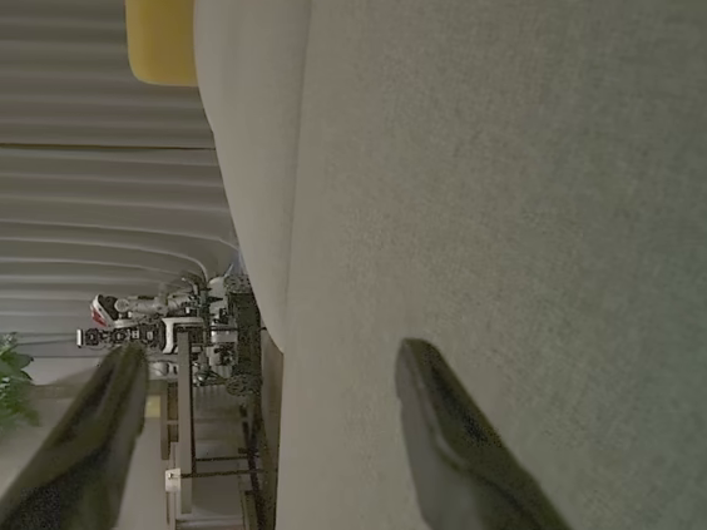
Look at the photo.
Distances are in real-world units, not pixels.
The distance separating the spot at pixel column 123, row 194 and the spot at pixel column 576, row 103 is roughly 162 in.
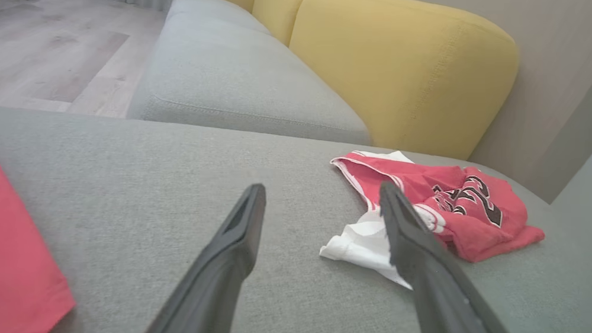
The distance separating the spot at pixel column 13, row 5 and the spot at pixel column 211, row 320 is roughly 115 in.
